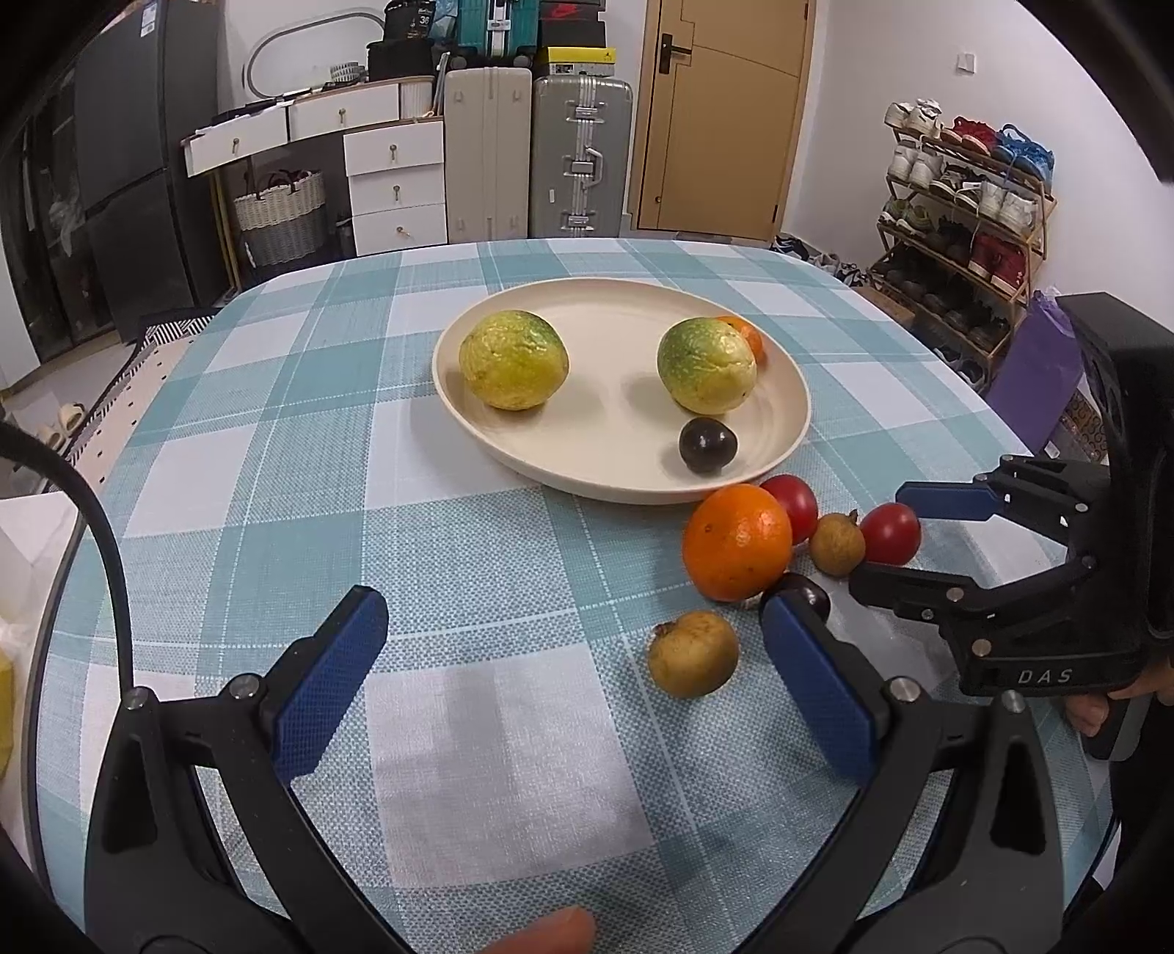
Query: How about the dark plum @ 708,444, does it exceed 0.06 metres across? Write 1 for yes and 0 for no.
Result: 0
Query: In three-dimensional space, how far apart are the cream plate @ 793,410 and the wooden door @ 720,110? Give it in m. Just the number.
Result: 2.463
Query: How far is the dark plum @ 708,444 from where the picture was taken? Give it in m. Just the number.
Result: 0.219
